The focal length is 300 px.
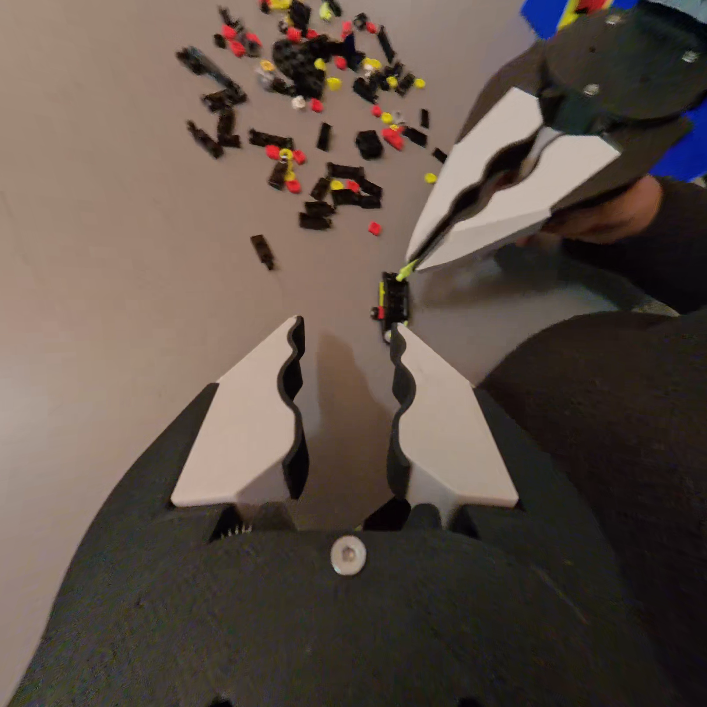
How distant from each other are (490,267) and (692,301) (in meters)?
0.146

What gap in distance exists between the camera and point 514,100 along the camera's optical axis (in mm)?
150

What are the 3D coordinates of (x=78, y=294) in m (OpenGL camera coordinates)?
(-0.132, 0.029, -0.143)

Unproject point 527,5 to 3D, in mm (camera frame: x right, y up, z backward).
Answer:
(202, 405, -345)

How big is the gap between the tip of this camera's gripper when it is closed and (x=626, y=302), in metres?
0.322

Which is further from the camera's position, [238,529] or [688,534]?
[688,534]

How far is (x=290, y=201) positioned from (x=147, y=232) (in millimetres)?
85

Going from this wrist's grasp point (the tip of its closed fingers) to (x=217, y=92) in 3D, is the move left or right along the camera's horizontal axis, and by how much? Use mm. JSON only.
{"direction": "left", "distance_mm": 85}

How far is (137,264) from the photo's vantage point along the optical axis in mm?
155

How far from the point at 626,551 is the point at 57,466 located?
0.223 metres

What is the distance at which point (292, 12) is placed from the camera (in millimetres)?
216

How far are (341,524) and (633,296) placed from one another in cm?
35.1

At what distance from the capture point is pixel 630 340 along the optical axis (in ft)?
0.533

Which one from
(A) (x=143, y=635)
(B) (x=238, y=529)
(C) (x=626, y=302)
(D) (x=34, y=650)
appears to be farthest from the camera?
(C) (x=626, y=302)

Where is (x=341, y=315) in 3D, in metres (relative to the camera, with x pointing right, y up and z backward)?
(-0.008, 0.025, -0.192)

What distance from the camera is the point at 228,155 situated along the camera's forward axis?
0.185 m

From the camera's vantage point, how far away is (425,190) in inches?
9.48

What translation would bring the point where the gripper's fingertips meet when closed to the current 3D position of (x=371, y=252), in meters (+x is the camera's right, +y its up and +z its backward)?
(0.013, 0.057, -0.057)

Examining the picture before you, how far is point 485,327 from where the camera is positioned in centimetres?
23.5

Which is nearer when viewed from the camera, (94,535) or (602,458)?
(94,535)

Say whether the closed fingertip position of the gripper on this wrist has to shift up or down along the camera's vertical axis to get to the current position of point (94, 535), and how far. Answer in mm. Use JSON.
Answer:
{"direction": "down", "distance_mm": 49}

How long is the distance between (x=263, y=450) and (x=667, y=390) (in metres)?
0.160

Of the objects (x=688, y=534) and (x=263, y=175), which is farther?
(x=263, y=175)

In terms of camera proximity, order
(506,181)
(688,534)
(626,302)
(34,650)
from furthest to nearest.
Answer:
(626,302), (506,181), (34,650), (688,534)

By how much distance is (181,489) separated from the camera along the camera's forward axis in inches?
2.52

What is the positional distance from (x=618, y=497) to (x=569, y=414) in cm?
3.9

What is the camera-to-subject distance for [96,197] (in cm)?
15.4
